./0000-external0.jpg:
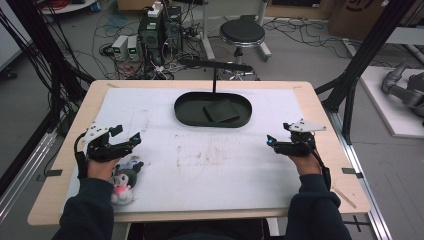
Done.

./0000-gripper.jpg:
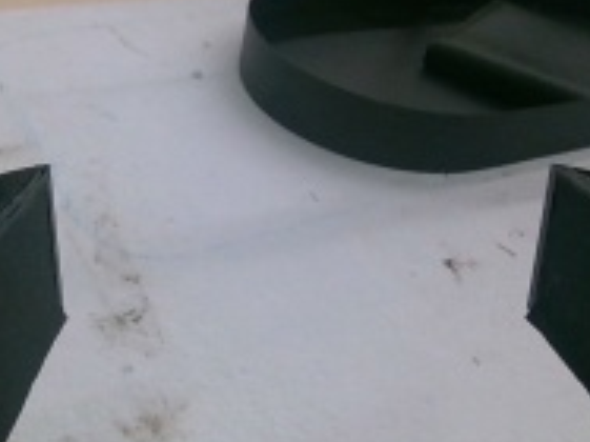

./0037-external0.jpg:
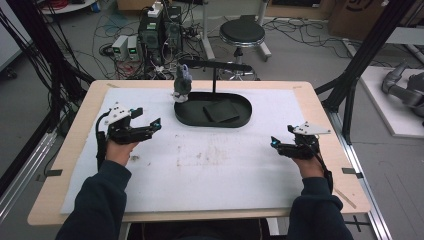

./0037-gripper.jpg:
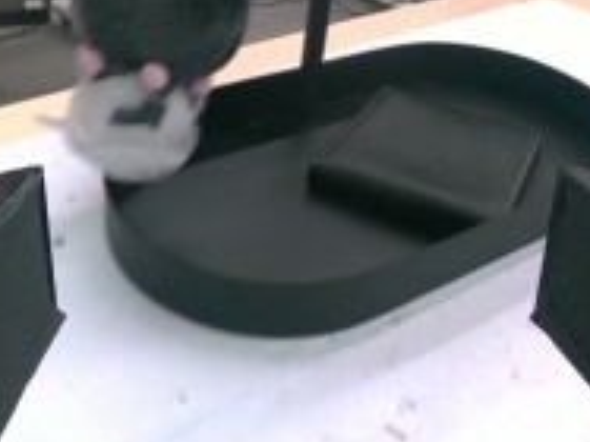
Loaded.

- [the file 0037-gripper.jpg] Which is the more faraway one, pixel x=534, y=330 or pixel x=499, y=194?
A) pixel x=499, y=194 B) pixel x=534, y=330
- A) pixel x=499, y=194
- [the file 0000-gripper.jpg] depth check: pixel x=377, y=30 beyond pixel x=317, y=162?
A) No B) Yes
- B) Yes
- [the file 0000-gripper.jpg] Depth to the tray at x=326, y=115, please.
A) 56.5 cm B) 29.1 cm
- B) 29.1 cm
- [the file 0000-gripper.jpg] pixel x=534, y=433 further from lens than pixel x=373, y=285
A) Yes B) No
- B) No
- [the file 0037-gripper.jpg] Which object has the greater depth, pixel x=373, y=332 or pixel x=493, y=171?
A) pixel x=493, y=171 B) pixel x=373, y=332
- A) pixel x=493, y=171
